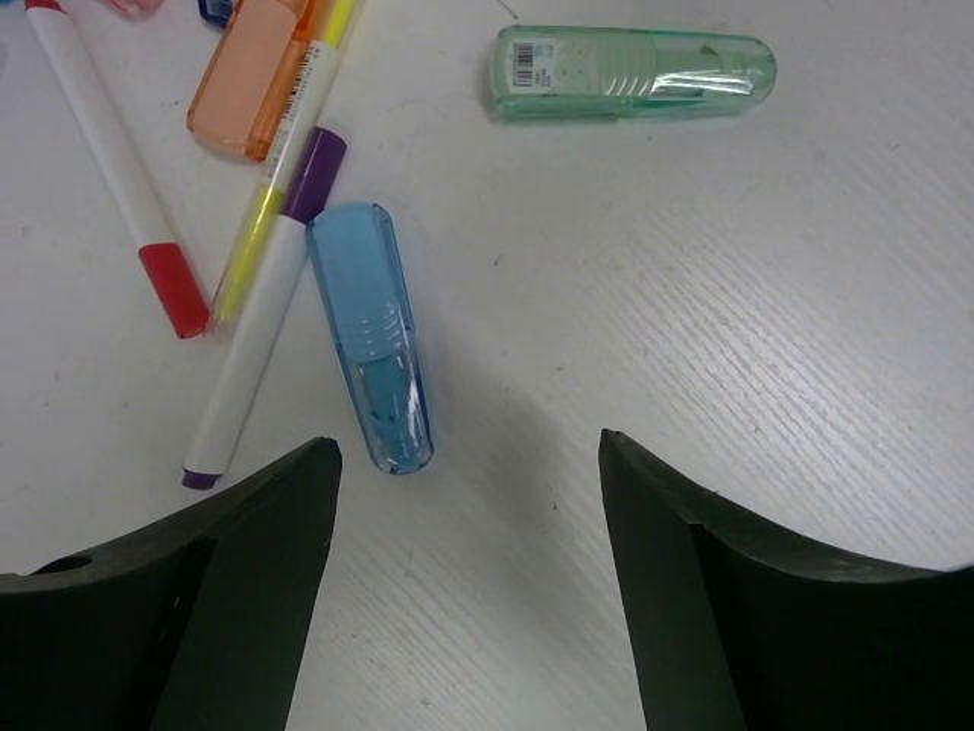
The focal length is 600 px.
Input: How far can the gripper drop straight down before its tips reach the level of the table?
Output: 4.4 centimetres
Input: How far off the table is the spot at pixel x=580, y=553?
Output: 0.0 centimetres
